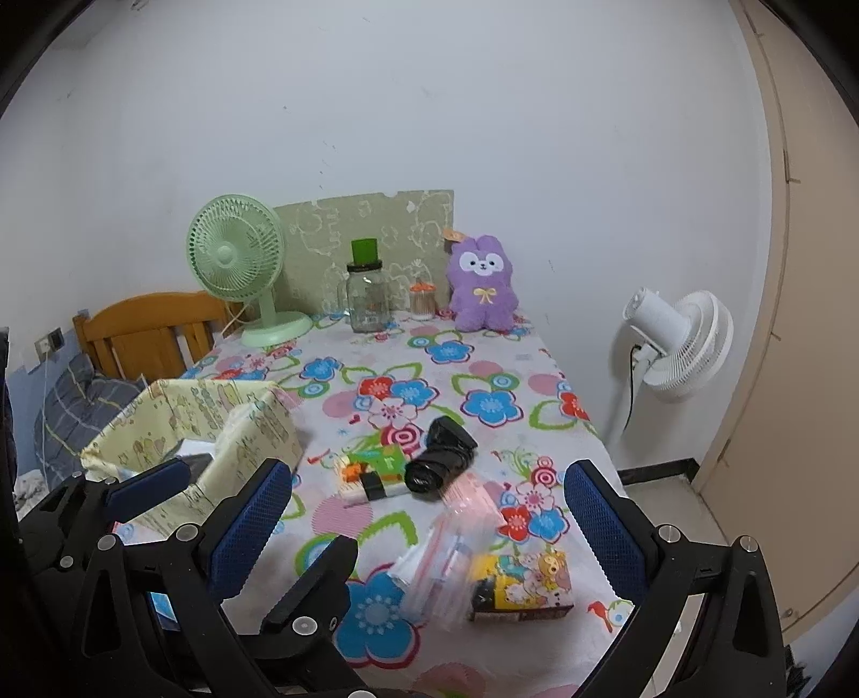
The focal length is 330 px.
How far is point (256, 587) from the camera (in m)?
0.202
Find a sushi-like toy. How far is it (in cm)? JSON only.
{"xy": [371, 478], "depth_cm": 29.1}
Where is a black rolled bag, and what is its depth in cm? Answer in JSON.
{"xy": [438, 462], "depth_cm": 27.4}
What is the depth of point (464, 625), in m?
0.182
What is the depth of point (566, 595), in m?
0.174
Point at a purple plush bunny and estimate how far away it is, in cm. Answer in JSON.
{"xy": [483, 285], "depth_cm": 63.0}
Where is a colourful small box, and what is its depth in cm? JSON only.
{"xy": [526, 588], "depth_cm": 18.6}
